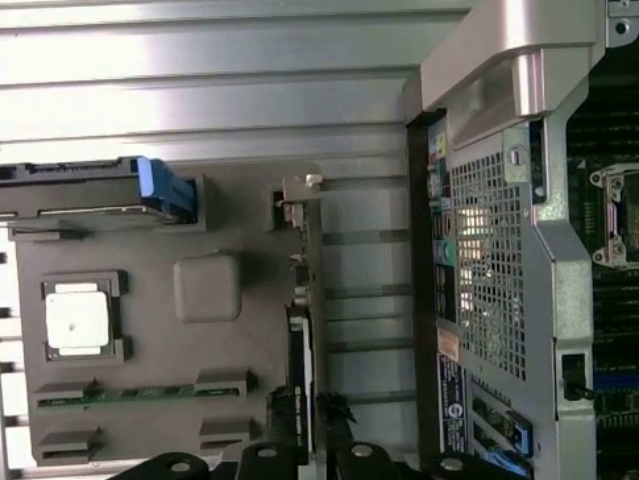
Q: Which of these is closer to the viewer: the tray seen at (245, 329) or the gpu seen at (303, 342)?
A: gpu
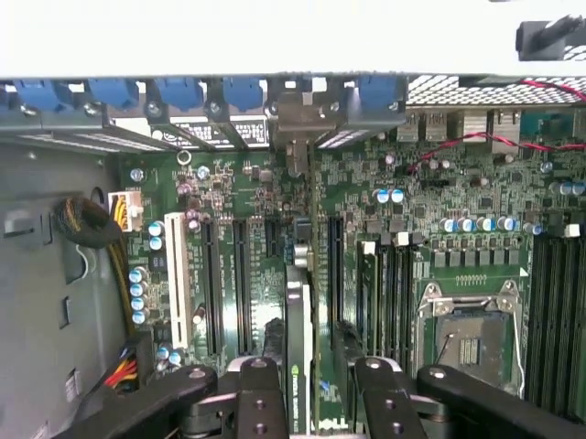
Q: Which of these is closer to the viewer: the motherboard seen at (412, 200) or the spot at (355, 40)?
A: spot at (355, 40)
